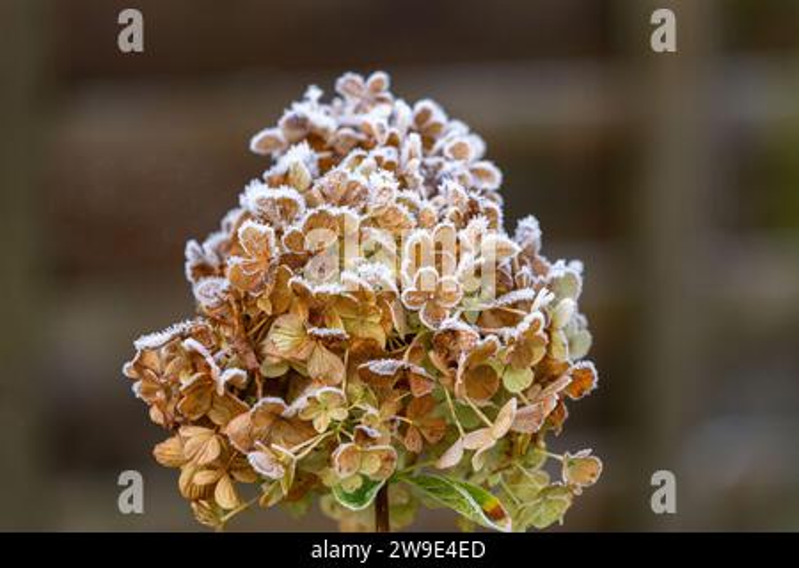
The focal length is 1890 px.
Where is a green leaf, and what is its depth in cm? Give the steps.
Position in the image: (464, 499)
Edges: (403, 476), (510, 522)
Size in pixels = √((510 − 403)² + (522 − 476)²) = 116 px
Actual size ≈ 3.7 cm
Depth = focal length × actual size / size in pixels = 1890 × 3.7 / 116 = 60.3 cm
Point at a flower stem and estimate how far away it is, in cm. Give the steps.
Position in the image: (382, 510)
Edges: (380, 531), (384, 483)
Size in pixels = √((384 − 380)² + (531 − 483)²) = 48 px
Actual size ≈ 1.6 cm
Depth = focal length × actual size / size in pixels = 1890 × 1.6 / 48 = 63.0 cm
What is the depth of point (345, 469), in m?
0.579
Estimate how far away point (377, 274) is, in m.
0.593
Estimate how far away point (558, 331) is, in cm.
60.8
